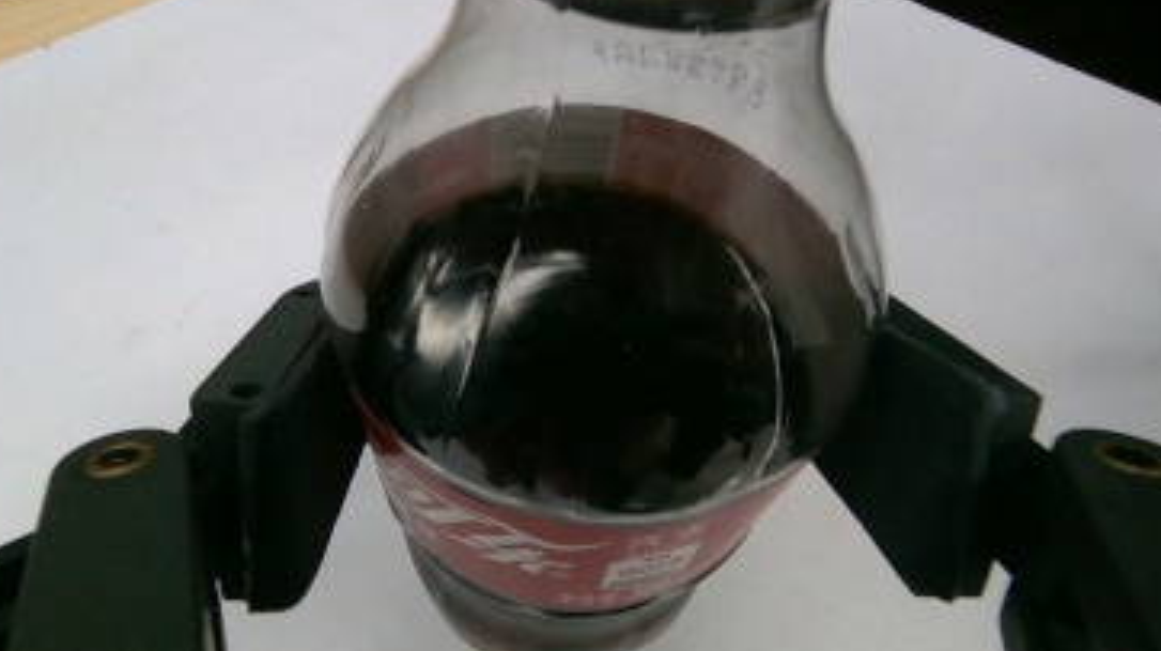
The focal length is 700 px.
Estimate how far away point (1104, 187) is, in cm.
33.2
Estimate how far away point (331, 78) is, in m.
0.33
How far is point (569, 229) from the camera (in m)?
0.07
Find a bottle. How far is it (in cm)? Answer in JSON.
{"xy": [607, 299], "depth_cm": 6.9}
